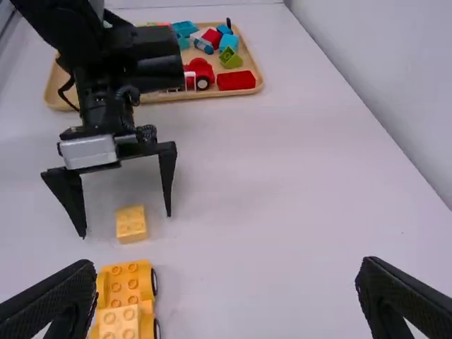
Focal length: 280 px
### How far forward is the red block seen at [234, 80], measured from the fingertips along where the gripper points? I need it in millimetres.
The red block seen at [234, 80]: 440 millimetres.

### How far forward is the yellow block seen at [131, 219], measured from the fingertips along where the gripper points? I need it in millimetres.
The yellow block seen at [131, 219]: 191 millimetres.

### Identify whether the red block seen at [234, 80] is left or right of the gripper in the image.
Confirmed: right.

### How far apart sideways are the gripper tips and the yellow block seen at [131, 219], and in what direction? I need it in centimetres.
11.1 centimetres left, more or less.

